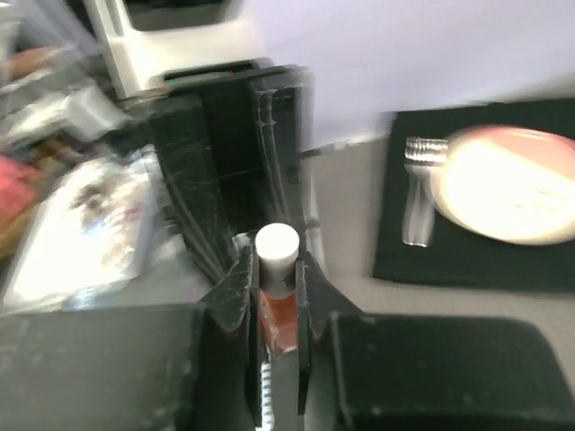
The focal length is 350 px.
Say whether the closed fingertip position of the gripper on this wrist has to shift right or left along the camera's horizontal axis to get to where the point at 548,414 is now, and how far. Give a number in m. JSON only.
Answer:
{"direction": "right", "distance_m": 0.024}

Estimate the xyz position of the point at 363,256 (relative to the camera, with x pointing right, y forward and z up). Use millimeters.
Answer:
(113, 533, -62)

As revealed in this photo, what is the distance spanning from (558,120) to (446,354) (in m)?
0.690

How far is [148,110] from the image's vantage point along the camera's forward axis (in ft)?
0.486

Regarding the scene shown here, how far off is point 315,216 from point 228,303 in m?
0.524

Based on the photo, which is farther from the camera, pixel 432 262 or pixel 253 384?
pixel 432 262

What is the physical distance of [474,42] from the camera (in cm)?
66.7

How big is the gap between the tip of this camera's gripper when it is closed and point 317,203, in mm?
477

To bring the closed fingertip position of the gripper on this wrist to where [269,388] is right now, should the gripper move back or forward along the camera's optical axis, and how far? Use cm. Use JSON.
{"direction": "forward", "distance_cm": 32.8}

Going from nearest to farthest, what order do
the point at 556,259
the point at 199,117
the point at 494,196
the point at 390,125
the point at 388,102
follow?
the point at 199,117 < the point at 556,259 < the point at 494,196 < the point at 390,125 < the point at 388,102

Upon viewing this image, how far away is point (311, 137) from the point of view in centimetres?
74.0

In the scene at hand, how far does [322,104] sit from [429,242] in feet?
1.153

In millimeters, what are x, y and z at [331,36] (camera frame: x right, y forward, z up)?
(74, 602, 308)

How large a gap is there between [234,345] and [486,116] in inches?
26.94

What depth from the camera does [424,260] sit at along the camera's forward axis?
0.499 meters

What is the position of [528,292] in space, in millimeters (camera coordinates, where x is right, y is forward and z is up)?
(308, 447, -99)

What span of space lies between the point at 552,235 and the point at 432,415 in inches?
21.65

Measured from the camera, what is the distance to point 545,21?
0.664 m

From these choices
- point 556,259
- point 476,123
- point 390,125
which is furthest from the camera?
point 390,125

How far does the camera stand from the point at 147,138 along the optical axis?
0.504ft

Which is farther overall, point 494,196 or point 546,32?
point 546,32

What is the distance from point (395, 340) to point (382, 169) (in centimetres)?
60.3

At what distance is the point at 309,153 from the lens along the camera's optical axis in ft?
2.264

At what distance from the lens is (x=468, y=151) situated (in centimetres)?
57.0

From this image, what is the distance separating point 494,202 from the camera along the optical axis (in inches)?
20.01

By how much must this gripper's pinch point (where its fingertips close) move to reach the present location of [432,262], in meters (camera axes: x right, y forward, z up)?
(0.206, 0.346, -0.049)
